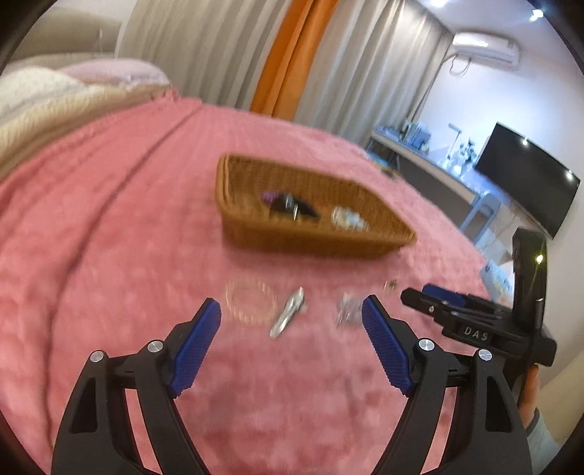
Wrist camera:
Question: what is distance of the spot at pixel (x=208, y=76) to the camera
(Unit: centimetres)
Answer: 140.6 centimetres

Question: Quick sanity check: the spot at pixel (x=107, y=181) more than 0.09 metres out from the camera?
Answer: Yes

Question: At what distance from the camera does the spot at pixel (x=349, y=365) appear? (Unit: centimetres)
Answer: 17.4 centimetres

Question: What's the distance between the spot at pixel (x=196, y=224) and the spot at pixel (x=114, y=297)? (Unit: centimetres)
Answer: 13.8 centimetres

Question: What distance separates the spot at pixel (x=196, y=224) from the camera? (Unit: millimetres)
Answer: 257 millimetres

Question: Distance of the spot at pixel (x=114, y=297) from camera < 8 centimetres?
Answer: No

